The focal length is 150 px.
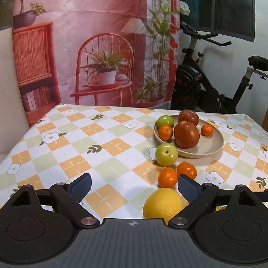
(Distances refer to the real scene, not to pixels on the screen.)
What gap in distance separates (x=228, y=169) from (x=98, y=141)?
32.4cm

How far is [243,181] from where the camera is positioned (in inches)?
10.54

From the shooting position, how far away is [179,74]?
1.369 meters

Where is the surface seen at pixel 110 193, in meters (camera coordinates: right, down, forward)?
(-0.041, 0.103, 0.254)

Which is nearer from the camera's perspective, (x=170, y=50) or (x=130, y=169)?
(x=130, y=169)

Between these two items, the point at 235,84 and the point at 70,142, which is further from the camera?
the point at 235,84

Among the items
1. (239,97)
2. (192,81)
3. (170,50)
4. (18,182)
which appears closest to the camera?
(18,182)

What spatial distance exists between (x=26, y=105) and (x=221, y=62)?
164.7 centimetres

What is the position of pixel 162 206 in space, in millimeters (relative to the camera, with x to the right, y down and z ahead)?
(37, 92, 180)

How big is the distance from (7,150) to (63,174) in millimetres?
1015

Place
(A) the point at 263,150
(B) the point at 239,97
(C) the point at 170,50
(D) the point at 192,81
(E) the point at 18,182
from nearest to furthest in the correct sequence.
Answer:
(E) the point at 18,182 < (A) the point at 263,150 < (B) the point at 239,97 < (C) the point at 170,50 < (D) the point at 192,81

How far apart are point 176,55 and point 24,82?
1191mm

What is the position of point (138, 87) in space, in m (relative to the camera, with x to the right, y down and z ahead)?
(0.035, -0.350, 1.127)

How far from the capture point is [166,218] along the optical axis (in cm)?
17.1

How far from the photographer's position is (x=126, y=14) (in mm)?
766

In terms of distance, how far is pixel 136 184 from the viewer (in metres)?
0.276

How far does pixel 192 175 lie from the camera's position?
0.866 feet

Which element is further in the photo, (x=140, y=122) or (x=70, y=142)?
(x=140, y=122)

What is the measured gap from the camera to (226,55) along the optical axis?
1175 millimetres

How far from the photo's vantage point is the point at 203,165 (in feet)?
1.042

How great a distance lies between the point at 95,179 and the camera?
0.280 metres

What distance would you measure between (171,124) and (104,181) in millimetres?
230

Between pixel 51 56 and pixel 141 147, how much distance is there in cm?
66.4
